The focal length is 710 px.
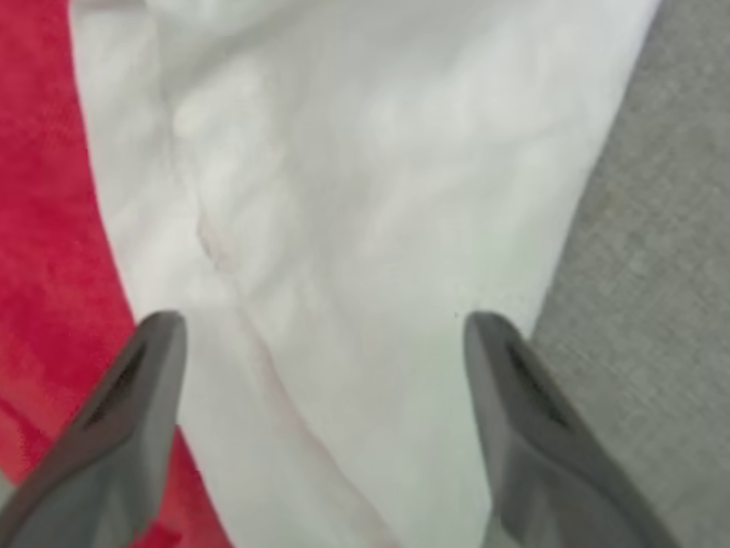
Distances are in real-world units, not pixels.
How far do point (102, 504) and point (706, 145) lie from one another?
14.0 centimetres

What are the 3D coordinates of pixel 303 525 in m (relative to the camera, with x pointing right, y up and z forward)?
(-0.011, -0.044, 0.122)

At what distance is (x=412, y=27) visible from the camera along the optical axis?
0.417 ft

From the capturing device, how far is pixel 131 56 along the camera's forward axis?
11.3 centimetres

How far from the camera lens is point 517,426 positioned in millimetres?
87

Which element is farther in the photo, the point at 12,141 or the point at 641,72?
the point at 641,72

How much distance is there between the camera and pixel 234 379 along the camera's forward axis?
118 millimetres

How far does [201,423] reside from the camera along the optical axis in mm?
120

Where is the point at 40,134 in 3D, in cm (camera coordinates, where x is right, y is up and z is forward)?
(-5.9, 2.6, 12.5)

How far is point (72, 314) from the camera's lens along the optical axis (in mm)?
126

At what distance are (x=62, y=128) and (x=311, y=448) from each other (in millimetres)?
73

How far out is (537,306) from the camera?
0.465ft

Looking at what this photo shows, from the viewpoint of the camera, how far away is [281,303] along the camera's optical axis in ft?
0.392

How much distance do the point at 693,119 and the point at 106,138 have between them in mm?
121

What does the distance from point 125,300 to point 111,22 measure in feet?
0.159

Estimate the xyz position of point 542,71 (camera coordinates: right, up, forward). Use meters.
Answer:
(0.034, 0.039, 0.137)

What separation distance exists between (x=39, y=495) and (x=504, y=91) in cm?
10.6

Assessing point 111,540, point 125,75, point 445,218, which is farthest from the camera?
point 445,218

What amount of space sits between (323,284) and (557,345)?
58 mm

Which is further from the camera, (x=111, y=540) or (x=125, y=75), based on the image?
(x=125, y=75)

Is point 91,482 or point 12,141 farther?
point 12,141

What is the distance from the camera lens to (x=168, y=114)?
0.373 ft

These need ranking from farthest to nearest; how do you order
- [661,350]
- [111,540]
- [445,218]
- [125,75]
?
[661,350]
[445,218]
[125,75]
[111,540]
